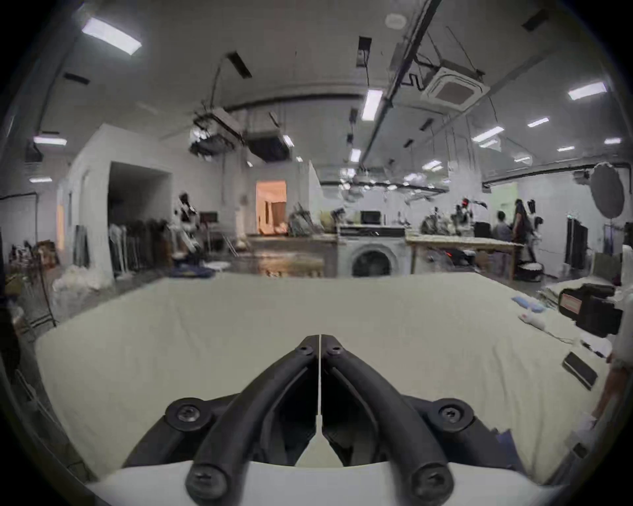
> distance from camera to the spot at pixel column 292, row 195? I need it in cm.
640.1cm.
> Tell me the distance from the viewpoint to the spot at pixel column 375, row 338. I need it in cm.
47.8cm.
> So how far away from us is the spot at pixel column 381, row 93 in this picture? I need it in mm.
2624mm.
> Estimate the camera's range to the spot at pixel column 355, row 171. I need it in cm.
817.7cm.
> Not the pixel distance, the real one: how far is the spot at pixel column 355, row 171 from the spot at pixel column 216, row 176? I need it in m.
6.043m.
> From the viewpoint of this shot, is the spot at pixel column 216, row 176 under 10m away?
Yes.
